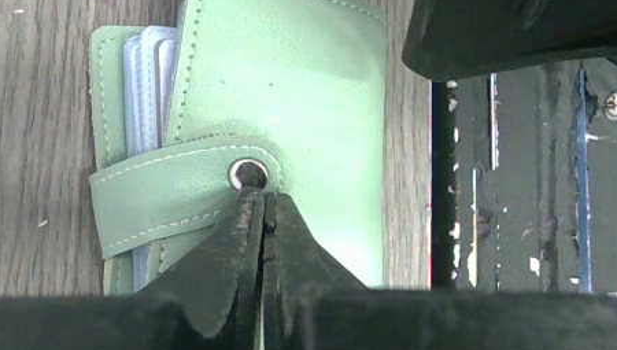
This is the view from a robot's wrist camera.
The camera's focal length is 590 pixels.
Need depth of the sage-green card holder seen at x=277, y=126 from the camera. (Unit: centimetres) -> 15.3
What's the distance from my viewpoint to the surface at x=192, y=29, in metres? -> 0.143
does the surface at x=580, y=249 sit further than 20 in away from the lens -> No.
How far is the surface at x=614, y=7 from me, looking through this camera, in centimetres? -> 11.8
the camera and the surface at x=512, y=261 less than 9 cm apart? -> No.
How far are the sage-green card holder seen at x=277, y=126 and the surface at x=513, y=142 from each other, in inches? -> 4.3
